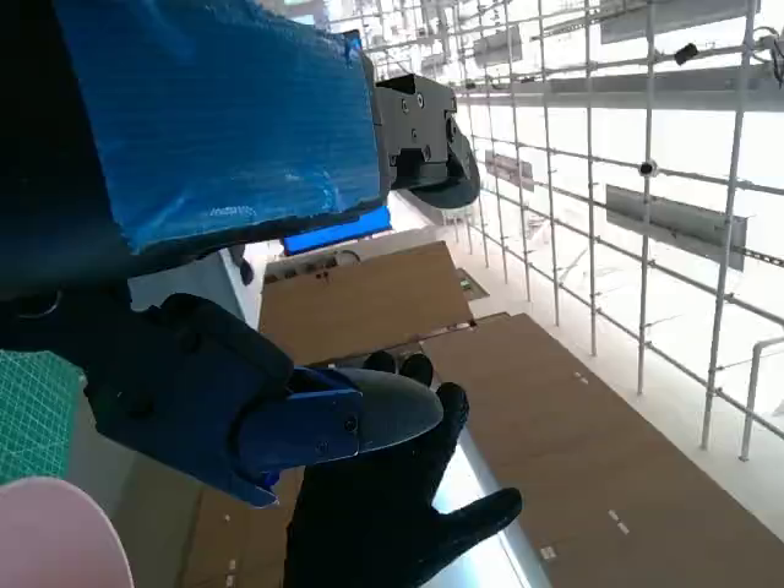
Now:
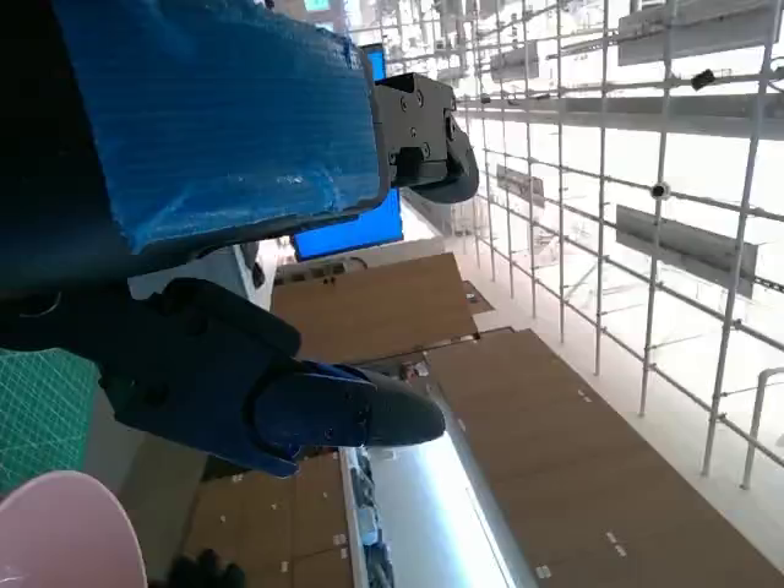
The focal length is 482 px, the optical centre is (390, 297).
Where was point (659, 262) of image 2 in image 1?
[650, 240]
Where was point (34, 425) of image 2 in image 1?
[12, 433]
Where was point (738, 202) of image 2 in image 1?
[726, 176]
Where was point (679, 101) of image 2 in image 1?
[663, 77]
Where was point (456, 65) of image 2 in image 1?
[439, 51]
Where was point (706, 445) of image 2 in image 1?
[703, 419]
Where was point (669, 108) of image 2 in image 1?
[654, 84]
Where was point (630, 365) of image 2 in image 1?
[626, 344]
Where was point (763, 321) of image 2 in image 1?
[755, 293]
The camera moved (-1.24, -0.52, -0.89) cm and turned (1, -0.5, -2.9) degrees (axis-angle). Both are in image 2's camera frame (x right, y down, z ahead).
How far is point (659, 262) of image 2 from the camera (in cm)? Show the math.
In image 1: (650, 240)
Lens distortion: small
With the camera's turn undone = (650, 240) rotated by (-1, 0.5, 2.9) degrees = (657, 262)
Parallax in x = 657 - 659 = -2 px, too small to triangulate
Depth ≈ 297.8 cm
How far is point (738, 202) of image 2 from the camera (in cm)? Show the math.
In image 1: (726, 176)
Lens distortion: small
With the camera's turn undone = (726, 176) rotated by (-1, 0.5, 2.9) degrees = (736, 201)
Parallax in x = 736 - 738 = -2 px, too small to triangulate
Depth ≈ 238.7 cm
